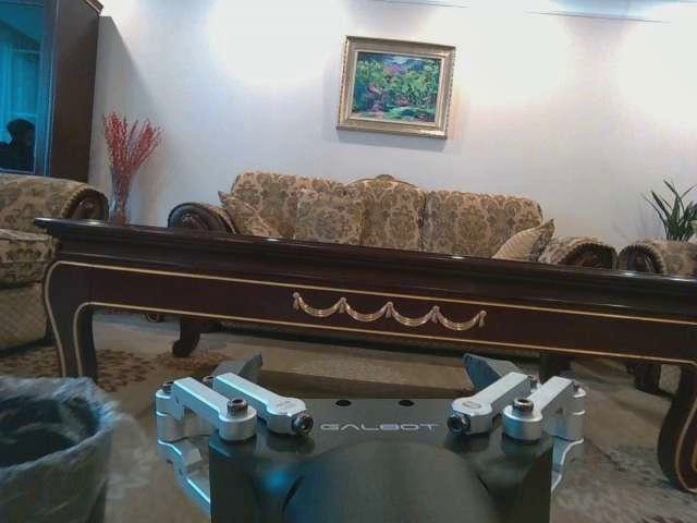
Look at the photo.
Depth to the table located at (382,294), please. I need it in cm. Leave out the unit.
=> 101.6
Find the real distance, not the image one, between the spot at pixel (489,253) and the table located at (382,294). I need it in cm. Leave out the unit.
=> 187.9
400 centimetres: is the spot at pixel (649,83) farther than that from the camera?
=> no
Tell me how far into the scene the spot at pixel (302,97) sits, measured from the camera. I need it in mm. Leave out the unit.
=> 3100
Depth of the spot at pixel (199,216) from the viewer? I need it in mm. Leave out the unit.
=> 2222
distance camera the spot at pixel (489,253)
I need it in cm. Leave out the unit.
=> 269.6
